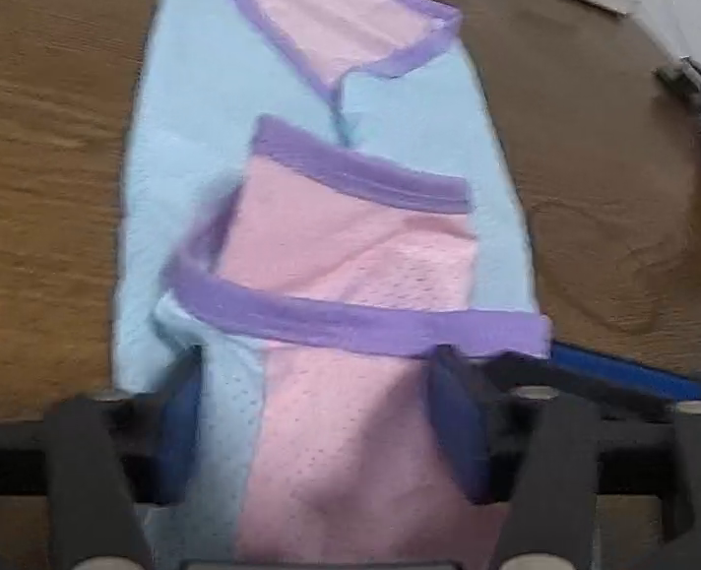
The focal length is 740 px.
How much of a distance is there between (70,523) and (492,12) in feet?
1.657

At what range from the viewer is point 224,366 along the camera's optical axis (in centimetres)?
17.6

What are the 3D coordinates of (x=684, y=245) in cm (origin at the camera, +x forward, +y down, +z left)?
(39.0, -1.8, -19.1)

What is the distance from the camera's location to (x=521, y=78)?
0.439m

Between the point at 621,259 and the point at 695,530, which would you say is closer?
the point at 695,530

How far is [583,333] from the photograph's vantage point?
0.943 ft

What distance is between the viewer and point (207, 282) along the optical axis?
18.6 centimetres

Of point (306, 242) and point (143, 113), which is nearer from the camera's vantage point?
point (306, 242)

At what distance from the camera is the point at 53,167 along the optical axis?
21.7cm

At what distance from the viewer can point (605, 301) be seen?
311 mm

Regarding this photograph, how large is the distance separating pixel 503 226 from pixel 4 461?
9.62 inches

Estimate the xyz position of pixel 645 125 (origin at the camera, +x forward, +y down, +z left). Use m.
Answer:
(0.493, -0.110, -0.214)

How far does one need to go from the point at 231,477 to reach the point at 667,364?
21.6 centimetres

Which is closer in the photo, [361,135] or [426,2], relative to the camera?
[361,135]

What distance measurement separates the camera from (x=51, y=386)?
171 mm

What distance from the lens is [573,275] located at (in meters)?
0.312

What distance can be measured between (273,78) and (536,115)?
182 mm

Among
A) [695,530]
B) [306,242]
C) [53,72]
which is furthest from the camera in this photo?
[53,72]

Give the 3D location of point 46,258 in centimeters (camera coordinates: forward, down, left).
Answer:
(19.4, -0.6, 8.5)

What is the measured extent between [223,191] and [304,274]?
0.173 ft

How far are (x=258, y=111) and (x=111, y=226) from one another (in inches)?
3.43

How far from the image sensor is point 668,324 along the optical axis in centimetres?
32.2

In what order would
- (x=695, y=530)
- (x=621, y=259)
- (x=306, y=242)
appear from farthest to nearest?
(x=621, y=259)
(x=306, y=242)
(x=695, y=530)
